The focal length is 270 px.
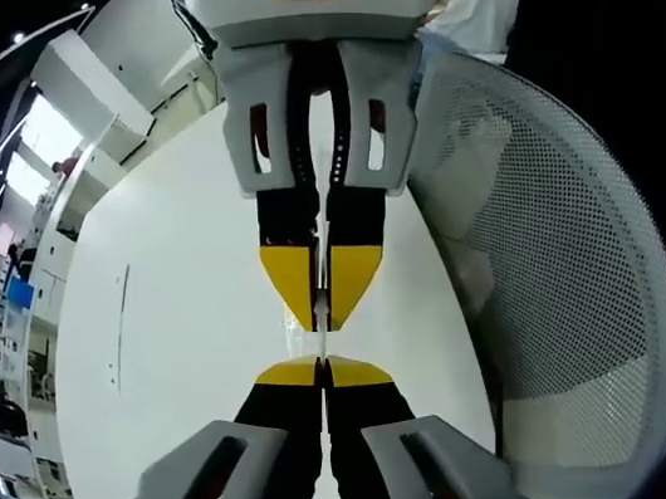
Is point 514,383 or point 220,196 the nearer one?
point 514,383

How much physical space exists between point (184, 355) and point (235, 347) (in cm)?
10.1

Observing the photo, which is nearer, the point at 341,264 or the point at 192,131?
the point at 341,264

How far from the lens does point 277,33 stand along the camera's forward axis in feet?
0.226

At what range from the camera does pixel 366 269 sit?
0.394ft

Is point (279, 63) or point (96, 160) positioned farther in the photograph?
point (96, 160)

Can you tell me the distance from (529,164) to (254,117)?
8.33 inches

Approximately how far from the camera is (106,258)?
1.777 ft

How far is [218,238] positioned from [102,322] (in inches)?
16.14

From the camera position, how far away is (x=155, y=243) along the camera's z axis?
463mm

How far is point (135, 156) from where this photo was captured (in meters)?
2.929

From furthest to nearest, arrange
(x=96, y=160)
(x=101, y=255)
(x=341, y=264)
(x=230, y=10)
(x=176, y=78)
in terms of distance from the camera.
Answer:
(x=96, y=160) → (x=176, y=78) → (x=101, y=255) → (x=341, y=264) → (x=230, y=10)

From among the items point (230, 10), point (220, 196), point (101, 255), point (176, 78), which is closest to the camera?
point (230, 10)

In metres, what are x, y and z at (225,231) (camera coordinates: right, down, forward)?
(-0.169, -0.026, 0.396)

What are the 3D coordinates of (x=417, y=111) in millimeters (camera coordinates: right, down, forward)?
(100, -156, 265)

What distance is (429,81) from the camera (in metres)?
0.229

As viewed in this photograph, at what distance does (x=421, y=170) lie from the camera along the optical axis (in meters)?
0.304

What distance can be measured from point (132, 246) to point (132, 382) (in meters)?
0.320

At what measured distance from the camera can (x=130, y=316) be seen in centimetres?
40.2

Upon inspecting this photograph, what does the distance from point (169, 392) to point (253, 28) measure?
17.20 inches

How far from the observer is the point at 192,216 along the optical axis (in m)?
0.446

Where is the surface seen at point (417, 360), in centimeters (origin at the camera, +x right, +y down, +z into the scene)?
(8.2, 10.7, 23.3)

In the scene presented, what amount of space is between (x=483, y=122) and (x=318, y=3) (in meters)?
0.206
